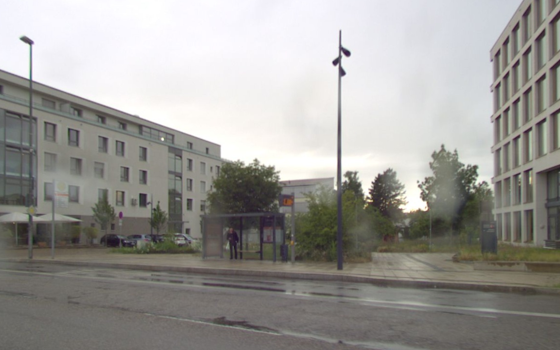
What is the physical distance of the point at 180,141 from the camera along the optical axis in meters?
75.3

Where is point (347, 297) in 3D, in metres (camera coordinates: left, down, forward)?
(-1.44, 2.53, 10.22)

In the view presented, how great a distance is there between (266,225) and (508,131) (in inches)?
1314

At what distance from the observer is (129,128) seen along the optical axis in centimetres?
6500

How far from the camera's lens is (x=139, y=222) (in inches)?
2449

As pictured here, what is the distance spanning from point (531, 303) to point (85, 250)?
42430mm

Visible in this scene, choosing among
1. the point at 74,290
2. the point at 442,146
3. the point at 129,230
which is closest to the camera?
the point at 74,290

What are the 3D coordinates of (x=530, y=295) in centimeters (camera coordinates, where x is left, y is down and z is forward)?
(-532, 249, 1036)

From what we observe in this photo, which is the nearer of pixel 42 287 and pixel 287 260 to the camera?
pixel 42 287

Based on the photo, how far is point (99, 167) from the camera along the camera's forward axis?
184 ft

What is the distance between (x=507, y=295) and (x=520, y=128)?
36.5 metres

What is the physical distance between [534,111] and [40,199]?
149 ft

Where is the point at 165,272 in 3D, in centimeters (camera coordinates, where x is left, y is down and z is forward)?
(407, 338, 1690)

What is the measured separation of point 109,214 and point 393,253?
28.8 meters

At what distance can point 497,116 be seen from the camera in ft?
167

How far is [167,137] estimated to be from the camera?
236 ft

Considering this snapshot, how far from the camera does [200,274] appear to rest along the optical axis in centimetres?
1602

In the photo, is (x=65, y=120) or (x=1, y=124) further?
(x=65, y=120)

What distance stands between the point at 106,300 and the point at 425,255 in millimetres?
34876

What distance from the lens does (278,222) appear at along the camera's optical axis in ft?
84.0

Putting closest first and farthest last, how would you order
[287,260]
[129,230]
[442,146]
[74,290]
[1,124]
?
1. [74,290]
2. [287,260]
3. [442,146]
4. [1,124]
5. [129,230]

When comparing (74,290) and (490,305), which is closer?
(490,305)

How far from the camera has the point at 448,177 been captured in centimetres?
4177
